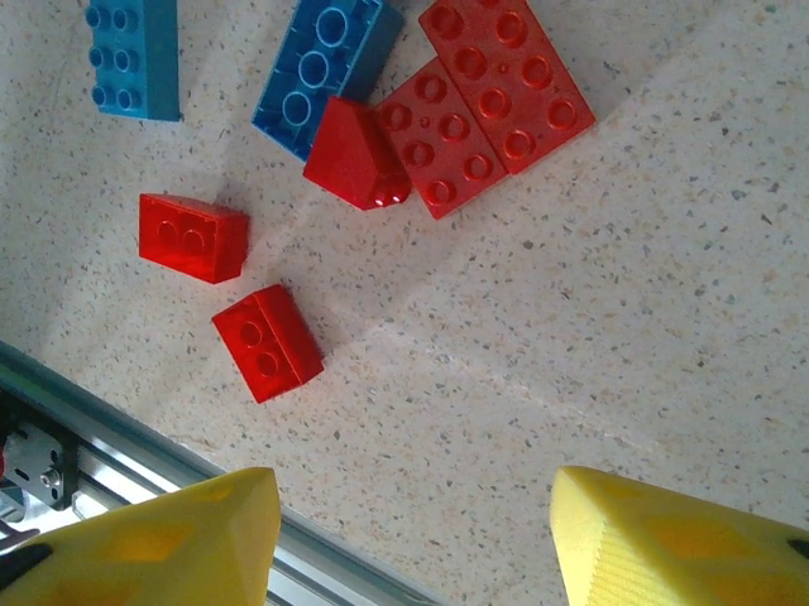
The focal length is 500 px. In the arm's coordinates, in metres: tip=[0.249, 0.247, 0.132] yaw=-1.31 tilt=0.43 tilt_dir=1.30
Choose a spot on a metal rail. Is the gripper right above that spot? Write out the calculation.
Metal rail: at (76, 417)
Spot straight below the gripper: (522, 324)
Gap right in the picture ≈ -0.303 m
Gap up in the picture ≈ -0.098 m
Picture right, in the arm's axes = (cos(yaw), sin(yaw)) = (cos(-1.31), sin(-1.31)) = (0.258, -0.966)
Picture up, in the arm's axes = (-sin(yaw), cos(yaw)) = (0.966, 0.258)
Move = gap right × picture right + gap up × picture up = -0.303 × (0.258, -0.966) + (-0.098) × (0.966, 0.258) = (-0.173, 0.267) m
New position = tip + move = (0.249, 0.247) + (-0.173, 0.267) = (0.076, 0.514) m
Distance to move = √((-0.173)² + 0.267²) = 0.318 m
Lined up (within 0.02 m)? 0.318 ≥ 0.02, so no
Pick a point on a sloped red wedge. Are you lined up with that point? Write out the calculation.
Sloped red wedge: at (357, 158)
Spot straight below the gripper: (522, 324)
Gap right in the picture ≈ -0.056 m
Gap up in the picture ≈ 0.066 m
Picture right, in the arm's axes = (cos(yaw), sin(yaw)) = (cos(-1.31), sin(-1.31)) = (0.258, -0.966)
Picture up, in the arm's axes = (-sin(yaw), cos(yaw)) = (0.966, 0.258)
Move = gap right × picture right + gap up × picture up = -0.056 × (0.258, -0.966) + 0.066 × (0.966, 0.258) = (0.049, 0.071) m
New position = tip + move = (0.249, 0.247) + (0.049, 0.071) = (0.298, 0.318) m
Distance to move = √(0.049² + 0.071²) = 0.086 m
Lined up (within 0.02 m)? 0.086 ≥ 0.02, so no
